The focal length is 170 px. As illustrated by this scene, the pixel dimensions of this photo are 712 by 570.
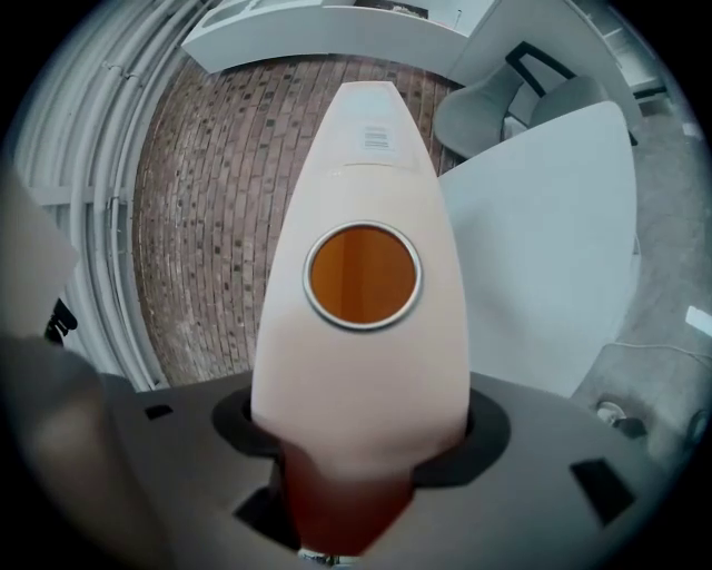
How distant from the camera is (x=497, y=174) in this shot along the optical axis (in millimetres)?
261

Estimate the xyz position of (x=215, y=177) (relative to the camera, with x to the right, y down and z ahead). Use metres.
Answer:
(-0.645, -0.480, 0.558)

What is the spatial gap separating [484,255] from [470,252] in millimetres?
48

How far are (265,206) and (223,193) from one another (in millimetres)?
237

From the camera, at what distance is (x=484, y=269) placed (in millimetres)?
307

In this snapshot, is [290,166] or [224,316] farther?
[224,316]

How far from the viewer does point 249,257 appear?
666 mm

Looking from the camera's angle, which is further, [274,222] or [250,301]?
[250,301]

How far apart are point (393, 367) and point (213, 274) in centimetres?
95.2

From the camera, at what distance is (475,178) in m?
0.336

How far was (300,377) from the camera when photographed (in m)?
0.057

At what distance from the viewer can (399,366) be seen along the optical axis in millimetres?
58

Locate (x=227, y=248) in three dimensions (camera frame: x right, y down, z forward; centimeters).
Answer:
(-58.7, -15.4, 65.0)

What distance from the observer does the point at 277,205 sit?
2.009 ft

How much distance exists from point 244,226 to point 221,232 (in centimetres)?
12.8

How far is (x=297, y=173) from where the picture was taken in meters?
0.580

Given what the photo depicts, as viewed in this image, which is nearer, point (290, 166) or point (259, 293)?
point (290, 166)
